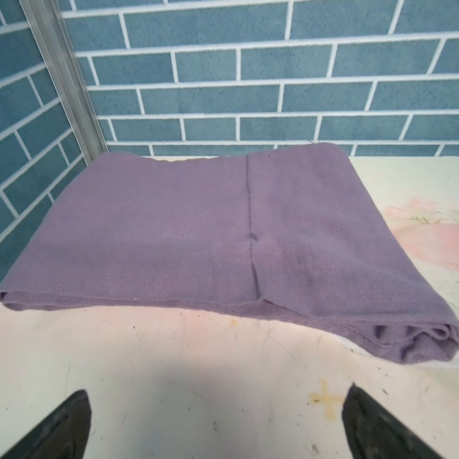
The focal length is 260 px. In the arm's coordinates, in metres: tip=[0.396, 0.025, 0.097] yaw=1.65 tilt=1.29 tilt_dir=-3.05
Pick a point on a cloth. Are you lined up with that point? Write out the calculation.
Cloth: at (259, 235)
Going straight down, the gripper lands at: (219, 453)
Offset right in the image: about 0.041 m
Offset up in the image: about 0.150 m
Image right, in the arm's axes = (cos(yaw), sin(yaw)) = (cos(1.65), sin(1.65)) = (-0.079, 0.997)
Image up, in the arm's axes = (-sin(yaw), cos(yaw)) = (-0.997, -0.079)
Move = offset right * image right + offset up * image up = 0.041 * (-0.079, 0.997) + 0.150 * (-0.997, -0.079) = (-0.153, 0.029) m
New position = tip + move = (0.396, 0.025) + (-0.153, 0.029) = (0.243, 0.054) m
Distance to move = sqrt((-0.153)^2 + 0.029^2) = 0.156 m
Lined up (within 0.02 m)? 0.156 >= 0.02, so no
